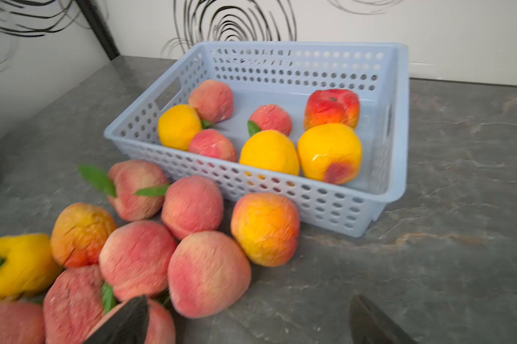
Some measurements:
Q: how far is the pink peach away from the gripper tips
Round it.
A: Approx. 4 inches
